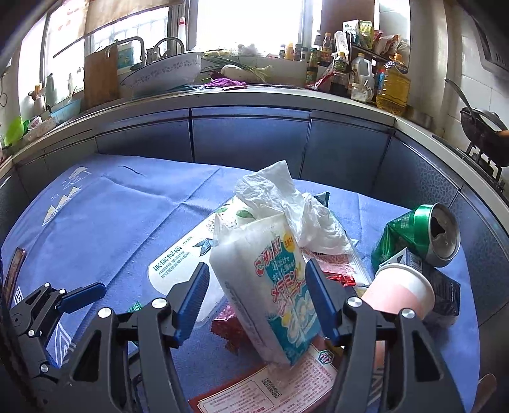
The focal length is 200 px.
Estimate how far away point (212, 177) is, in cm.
33.5
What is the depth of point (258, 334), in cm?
10.3
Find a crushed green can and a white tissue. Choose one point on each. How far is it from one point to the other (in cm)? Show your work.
Crushed green can: pixel (414, 230), depth ≈ 12.9 cm
White tissue: pixel (269, 191), depth ≈ 18.6 cm
Difference in the image plane ≈ 13.1 cm
Depth difference = 18.6 - 12.9 = 5.7 cm
Distance = √(difference in the image plane² + depth difference²) = √(13.1² + 5.7²) = 14.3 cm
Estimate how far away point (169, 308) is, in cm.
7.2
